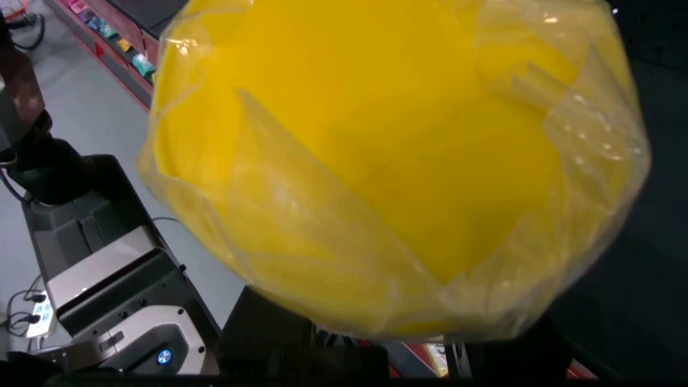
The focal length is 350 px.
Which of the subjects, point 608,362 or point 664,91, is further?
point 664,91

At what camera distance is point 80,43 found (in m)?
2.313

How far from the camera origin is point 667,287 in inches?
9.04

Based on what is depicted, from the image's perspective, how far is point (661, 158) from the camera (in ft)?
0.926

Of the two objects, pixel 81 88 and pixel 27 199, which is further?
pixel 81 88

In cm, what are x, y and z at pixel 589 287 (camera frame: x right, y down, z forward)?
(16.8, 6.3, 23.7)

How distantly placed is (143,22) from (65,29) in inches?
102.33

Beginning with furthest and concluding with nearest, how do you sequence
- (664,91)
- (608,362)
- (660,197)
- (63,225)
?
(63,225)
(664,91)
(660,197)
(608,362)

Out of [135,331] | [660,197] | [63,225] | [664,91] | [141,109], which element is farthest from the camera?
[141,109]

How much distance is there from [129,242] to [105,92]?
194.9cm

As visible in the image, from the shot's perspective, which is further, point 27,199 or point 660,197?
point 27,199

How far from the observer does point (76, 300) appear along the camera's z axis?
0.460m

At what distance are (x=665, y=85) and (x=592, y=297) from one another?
0.755ft

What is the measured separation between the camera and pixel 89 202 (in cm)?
54.5

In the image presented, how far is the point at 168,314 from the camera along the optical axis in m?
0.448

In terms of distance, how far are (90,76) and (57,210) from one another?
2.049m

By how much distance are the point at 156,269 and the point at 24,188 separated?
0.240 meters

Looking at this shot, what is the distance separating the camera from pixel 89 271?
0.477m

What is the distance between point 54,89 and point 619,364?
9.076 feet

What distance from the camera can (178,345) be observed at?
0.435 metres

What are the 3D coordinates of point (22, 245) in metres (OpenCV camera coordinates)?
(-1.394, 0.224, 1.562)

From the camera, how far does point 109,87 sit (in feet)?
6.681

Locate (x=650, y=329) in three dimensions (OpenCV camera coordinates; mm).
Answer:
(191, 83, 218)
